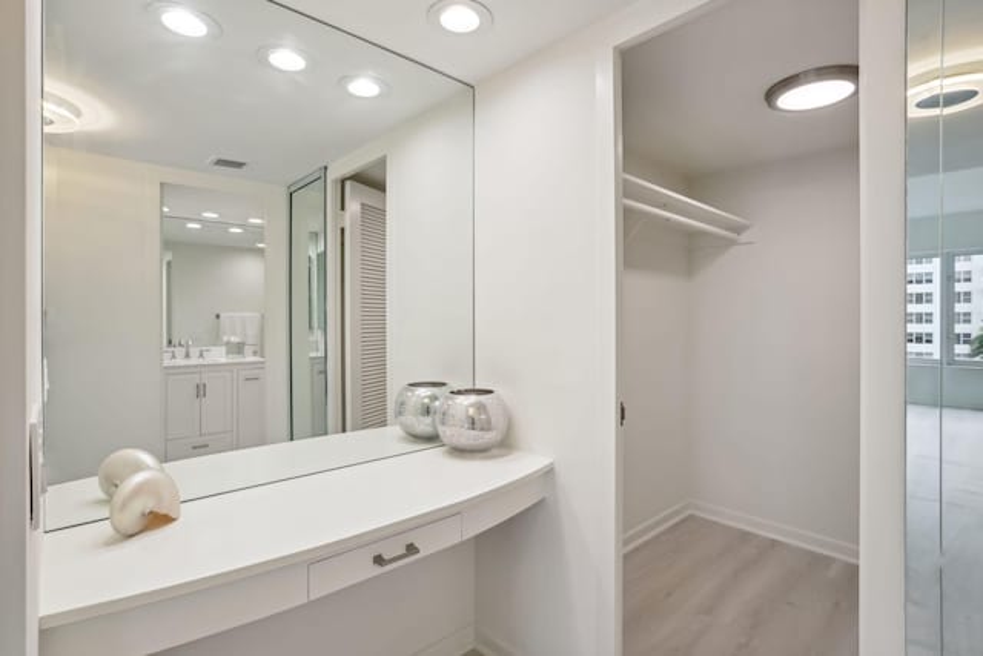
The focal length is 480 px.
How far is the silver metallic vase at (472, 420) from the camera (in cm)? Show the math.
Opposite edges: (435, 420), (510, 420)
Physical size ≈ 28.5 cm
Size in pixels = 510 − 435 = 75 px
Depth = focal length × physical size ÷ size in pixels = 480 × 28.5 ÷ 75 = 182.4 cm
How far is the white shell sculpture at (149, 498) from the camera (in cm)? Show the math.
Opposite edges: (109, 502), (181, 502)
Physical size ≈ 17.5 cm
Size in pixels = 181 − 109 = 72 px
Depth = focal length × physical size ÷ size in pixels = 480 × 17.5 ÷ 72 = 116.7 cm
